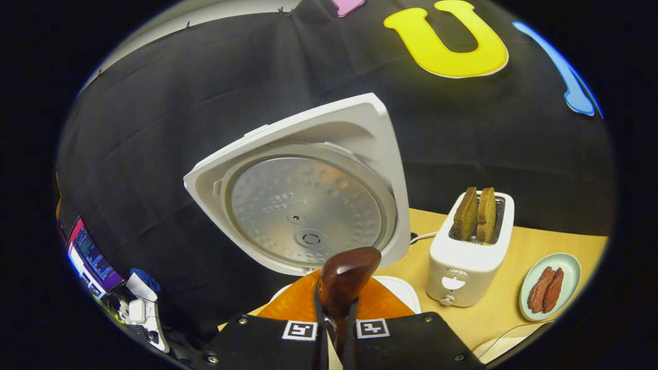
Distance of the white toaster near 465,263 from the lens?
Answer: ~7.0 in
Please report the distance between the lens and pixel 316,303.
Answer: ~3.4 in
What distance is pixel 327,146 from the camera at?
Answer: ~5.4 in
